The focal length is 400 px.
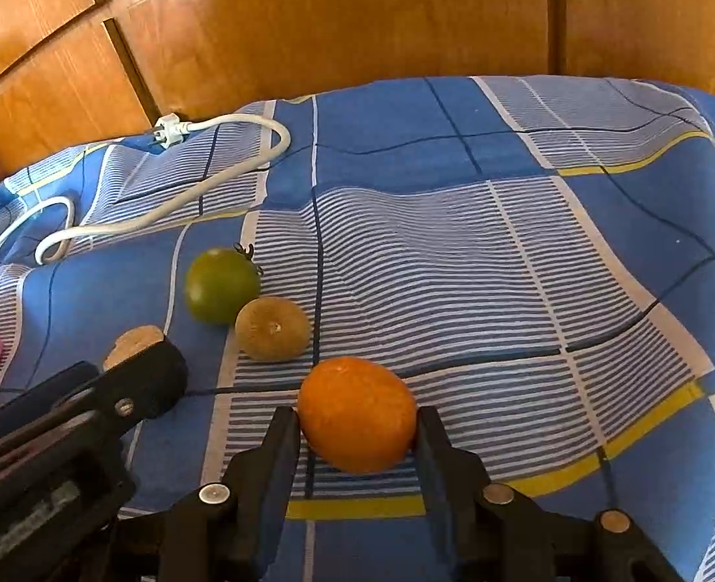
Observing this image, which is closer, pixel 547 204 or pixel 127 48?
pixel 547 204

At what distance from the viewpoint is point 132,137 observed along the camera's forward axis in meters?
0.332

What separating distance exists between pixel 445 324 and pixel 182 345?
0.115 metres

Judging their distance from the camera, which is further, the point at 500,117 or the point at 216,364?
the point at 500,117

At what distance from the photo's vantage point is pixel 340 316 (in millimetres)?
163

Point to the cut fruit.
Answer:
(132,341)

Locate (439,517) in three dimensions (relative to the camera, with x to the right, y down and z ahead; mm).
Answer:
(18, 49, 76)

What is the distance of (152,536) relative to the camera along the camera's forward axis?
0.207 feet

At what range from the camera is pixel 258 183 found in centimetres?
23.9

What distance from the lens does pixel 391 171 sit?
221 millimetres

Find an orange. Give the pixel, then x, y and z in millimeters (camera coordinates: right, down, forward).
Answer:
(357,417), at (0, 34, 103)

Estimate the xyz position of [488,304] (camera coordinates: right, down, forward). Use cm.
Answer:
(5.2, 0.5, 15.3)

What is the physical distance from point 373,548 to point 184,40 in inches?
15.12

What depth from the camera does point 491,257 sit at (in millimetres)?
169

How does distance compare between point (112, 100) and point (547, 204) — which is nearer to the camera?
point (547, 204)

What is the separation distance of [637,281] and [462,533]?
138 millimetres

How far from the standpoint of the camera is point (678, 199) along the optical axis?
0.155 m

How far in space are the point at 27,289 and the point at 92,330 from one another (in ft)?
0.273

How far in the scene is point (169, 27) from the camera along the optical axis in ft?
0.885
